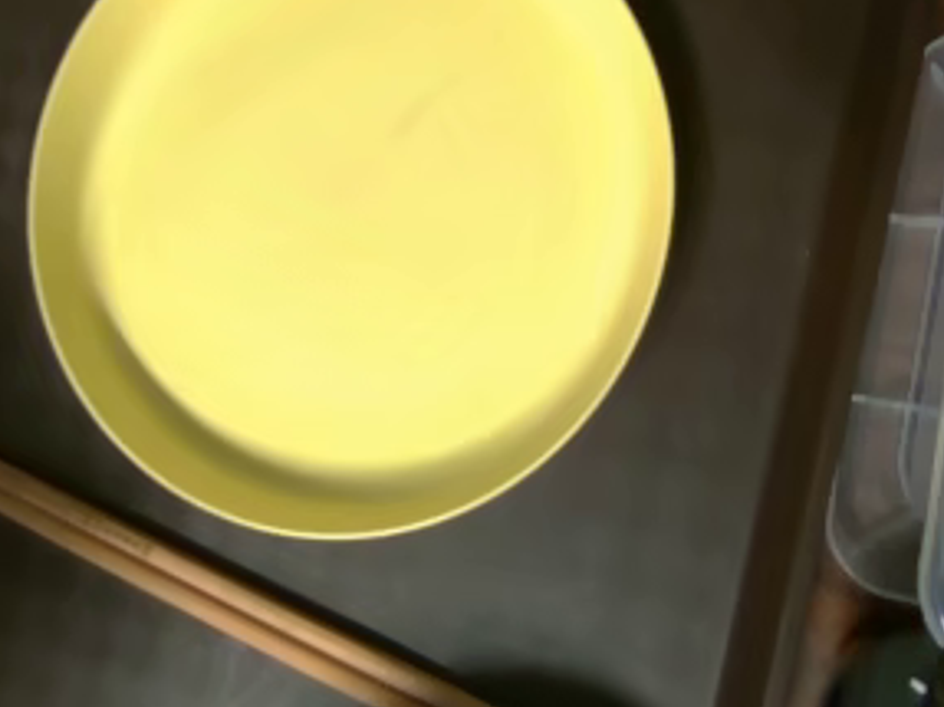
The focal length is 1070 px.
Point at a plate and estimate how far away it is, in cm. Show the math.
Pixel: (353, 175)
Edge pixels: (31, 197), (672, 197)
Span in the image = 672 − 31 = 641 px
True span ≈ 18.8 cm
Distance = focal length × true span / span in the image = 1070 × 18.8 / 641 = 31.4 cm
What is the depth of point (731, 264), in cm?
27.7
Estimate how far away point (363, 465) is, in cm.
30.4
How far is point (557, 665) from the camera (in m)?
0.29
